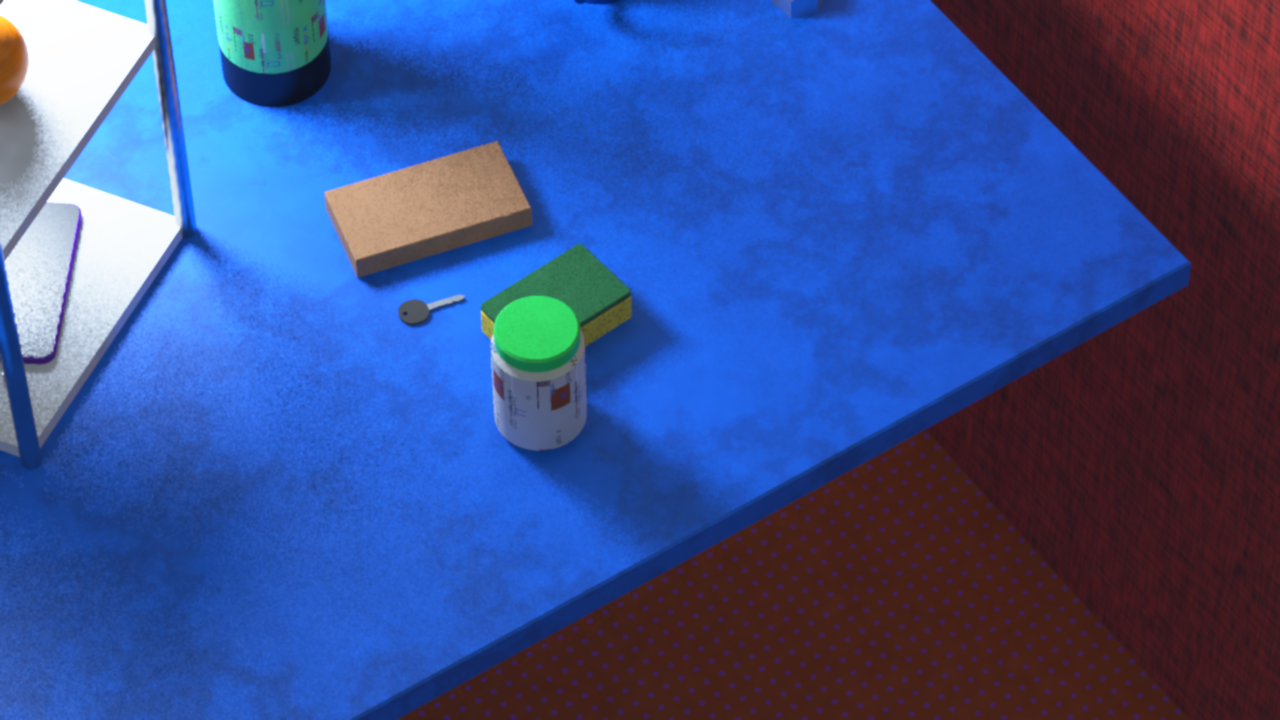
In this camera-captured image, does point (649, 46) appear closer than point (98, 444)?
No

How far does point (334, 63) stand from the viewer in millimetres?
3528

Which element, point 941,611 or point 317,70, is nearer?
point 317,70

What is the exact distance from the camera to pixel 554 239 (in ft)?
11.181

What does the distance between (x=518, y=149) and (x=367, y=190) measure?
0.133 m

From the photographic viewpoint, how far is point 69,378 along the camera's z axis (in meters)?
3.309

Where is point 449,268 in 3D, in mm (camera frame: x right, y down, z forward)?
(-148, -71, 3390)

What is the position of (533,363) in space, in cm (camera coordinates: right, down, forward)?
(-7.8, 0.3, 319.4)

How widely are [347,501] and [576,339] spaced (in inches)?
8.40

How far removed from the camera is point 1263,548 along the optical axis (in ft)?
12.898

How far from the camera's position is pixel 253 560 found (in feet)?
10.548

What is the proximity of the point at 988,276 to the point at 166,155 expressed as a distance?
640 millimetres

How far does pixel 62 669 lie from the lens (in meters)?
3.155

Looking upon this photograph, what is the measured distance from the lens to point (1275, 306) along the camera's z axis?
3.710 m

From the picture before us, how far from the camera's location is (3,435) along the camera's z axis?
128.92 inches

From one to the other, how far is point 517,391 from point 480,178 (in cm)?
26.2
